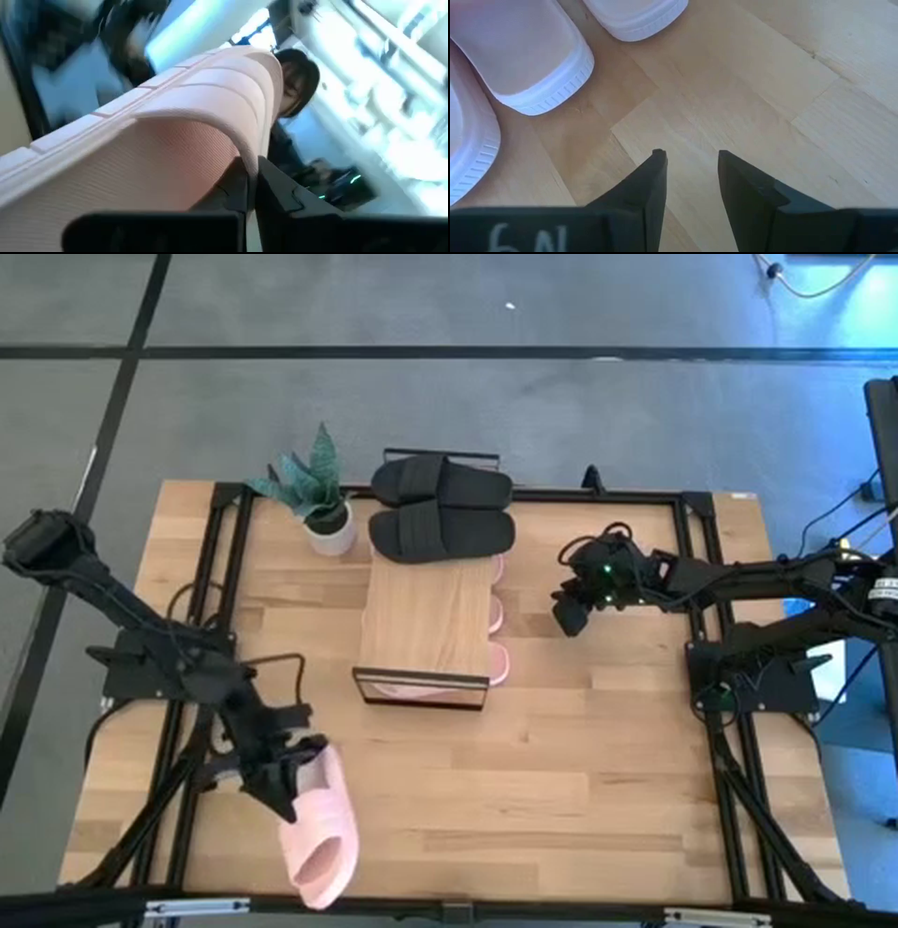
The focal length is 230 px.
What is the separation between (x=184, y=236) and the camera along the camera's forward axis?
35 mm

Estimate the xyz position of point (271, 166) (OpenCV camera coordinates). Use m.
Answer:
(0.018, 0.015, 0.090)

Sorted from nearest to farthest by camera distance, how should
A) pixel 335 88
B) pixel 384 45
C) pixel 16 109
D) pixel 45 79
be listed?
1. pixel 16 109
2. pixel 45 79
3. pixel 384 45
4. pixel 335 88

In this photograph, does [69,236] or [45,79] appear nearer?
[69,236]

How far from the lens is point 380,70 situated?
358.9cm

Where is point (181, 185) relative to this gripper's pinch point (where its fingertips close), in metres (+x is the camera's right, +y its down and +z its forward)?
(-0.039, 0.017, 0.035)

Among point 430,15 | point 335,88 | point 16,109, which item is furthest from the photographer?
point 335,88

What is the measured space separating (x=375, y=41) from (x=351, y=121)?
4.371 feet

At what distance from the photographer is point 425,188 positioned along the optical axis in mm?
3485

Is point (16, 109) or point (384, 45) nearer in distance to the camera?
point (16, 109)

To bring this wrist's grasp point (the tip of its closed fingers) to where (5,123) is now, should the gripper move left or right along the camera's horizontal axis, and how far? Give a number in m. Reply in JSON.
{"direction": "left", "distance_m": 0.294}

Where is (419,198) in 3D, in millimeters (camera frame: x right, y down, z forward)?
(3012, 1065, 3490)

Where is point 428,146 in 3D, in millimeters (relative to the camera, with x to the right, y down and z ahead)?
(3174, 271, 3513)

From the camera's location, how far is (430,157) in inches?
138.18

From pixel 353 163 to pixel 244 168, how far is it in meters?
4.453

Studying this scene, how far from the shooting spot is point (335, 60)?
12.927 feet

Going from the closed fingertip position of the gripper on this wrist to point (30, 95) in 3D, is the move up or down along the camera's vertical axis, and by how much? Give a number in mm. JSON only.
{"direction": "up", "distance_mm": 70}

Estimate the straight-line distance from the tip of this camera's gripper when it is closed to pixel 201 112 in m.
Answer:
0.039

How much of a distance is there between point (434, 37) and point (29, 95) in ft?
12.520

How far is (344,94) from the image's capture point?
4.043 m

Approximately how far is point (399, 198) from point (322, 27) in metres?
3.082

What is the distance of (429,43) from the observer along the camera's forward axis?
108.94 inches

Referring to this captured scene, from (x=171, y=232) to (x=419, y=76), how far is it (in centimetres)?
422.3

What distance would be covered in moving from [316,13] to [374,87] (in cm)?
157.5

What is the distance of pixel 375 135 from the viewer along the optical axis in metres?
3.826

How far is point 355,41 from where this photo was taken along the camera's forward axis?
144.52 inches
